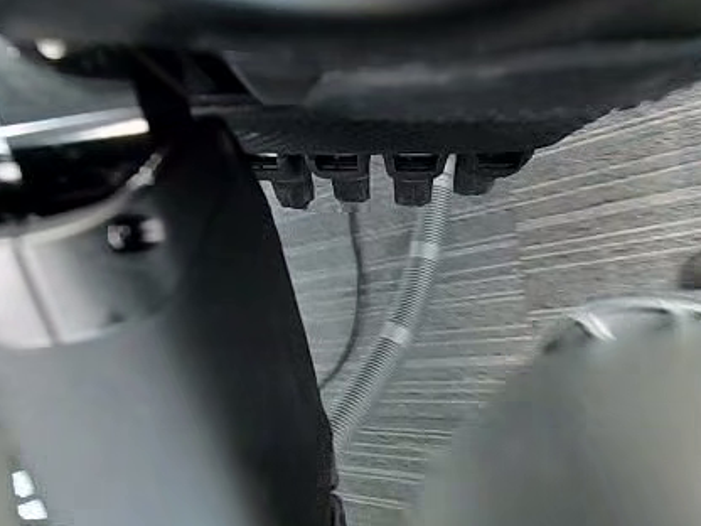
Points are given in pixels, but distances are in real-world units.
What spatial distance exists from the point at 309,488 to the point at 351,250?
0.732 m

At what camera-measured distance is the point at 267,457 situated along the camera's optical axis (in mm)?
60

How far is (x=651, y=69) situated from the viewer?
52mm

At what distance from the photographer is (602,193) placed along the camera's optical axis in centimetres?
56.9

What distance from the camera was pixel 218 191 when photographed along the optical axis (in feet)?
0.188

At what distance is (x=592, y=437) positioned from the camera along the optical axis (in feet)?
0.417

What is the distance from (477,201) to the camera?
66.6 centimetres

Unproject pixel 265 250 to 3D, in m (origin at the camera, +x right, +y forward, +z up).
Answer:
(-0.011, 0.065, 0.001)

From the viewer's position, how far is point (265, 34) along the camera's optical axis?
0.048 m

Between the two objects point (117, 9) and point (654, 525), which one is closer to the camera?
point (117, 9)

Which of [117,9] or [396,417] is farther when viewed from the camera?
[396,417]

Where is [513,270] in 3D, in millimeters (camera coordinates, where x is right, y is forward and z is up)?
(205, 639, -10)

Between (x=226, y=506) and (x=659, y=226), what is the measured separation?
23.25 inches

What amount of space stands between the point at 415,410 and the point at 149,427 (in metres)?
0.727

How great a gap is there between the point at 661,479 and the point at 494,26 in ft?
0.392

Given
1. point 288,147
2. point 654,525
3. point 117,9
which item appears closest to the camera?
point 117,9

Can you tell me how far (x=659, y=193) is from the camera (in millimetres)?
533

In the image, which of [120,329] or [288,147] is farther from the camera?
[288,147]

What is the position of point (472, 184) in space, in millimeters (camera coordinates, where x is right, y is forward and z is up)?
(28, 117, 18)

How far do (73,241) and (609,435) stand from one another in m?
0.131

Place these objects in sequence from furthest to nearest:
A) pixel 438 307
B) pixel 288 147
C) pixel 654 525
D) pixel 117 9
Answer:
1. pixel 438 307
2. pixel 654 525
3. pixel 288 147
4. pixel 117 9

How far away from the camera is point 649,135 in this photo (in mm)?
538
